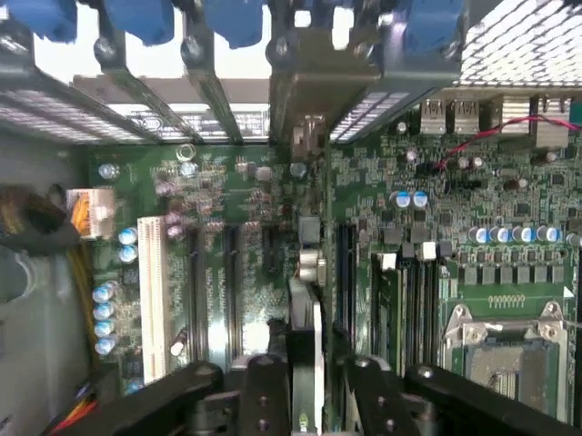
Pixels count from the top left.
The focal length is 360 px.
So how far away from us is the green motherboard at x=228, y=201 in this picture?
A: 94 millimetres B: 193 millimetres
B: 193 millimetres
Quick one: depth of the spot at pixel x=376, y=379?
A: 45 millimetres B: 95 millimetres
B: 95 millimetres
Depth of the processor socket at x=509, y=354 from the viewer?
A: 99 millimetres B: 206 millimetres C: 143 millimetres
B: 206 millimetres
